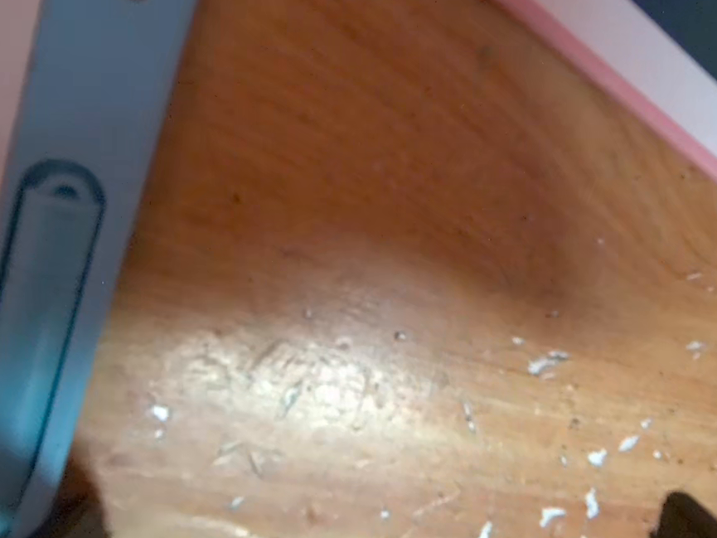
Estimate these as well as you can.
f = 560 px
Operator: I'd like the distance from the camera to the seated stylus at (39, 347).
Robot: 83 millimetres
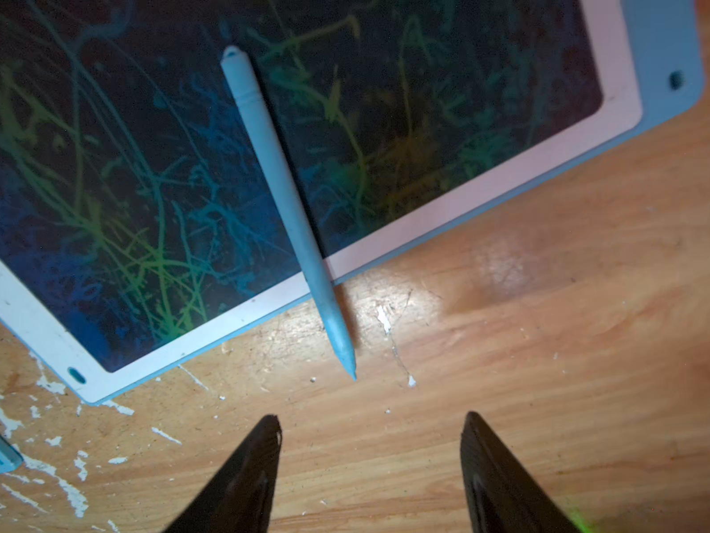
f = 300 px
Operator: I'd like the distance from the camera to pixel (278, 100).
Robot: 100 millimetres
